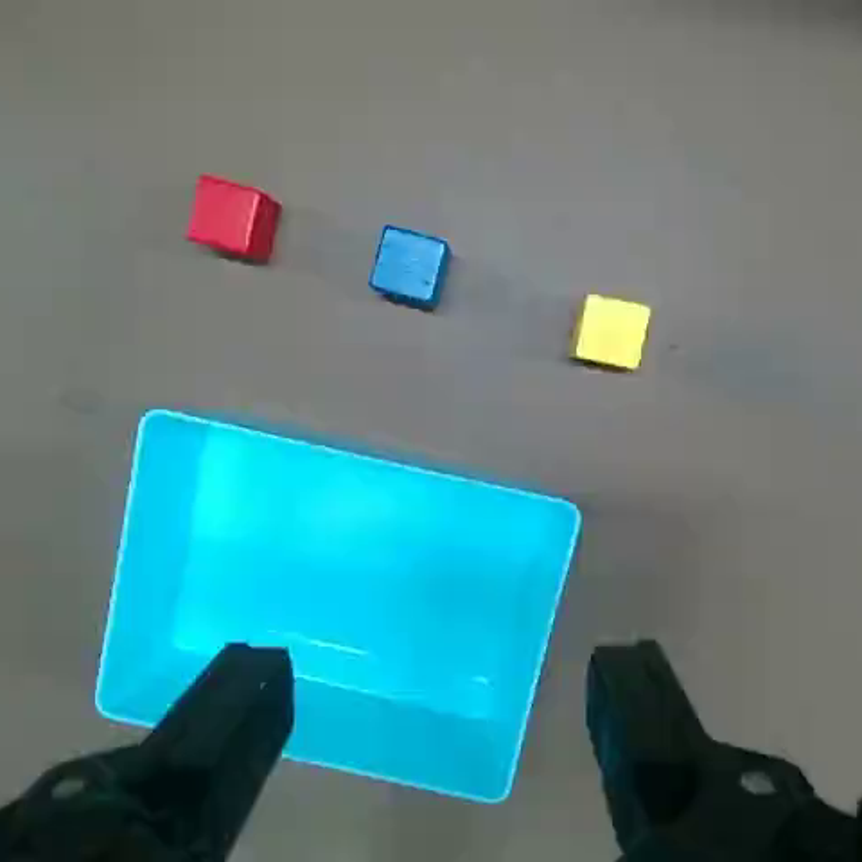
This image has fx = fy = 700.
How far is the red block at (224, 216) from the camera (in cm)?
50.8
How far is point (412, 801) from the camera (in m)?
0.63
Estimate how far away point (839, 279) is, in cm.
56.7
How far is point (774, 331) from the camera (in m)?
0.57
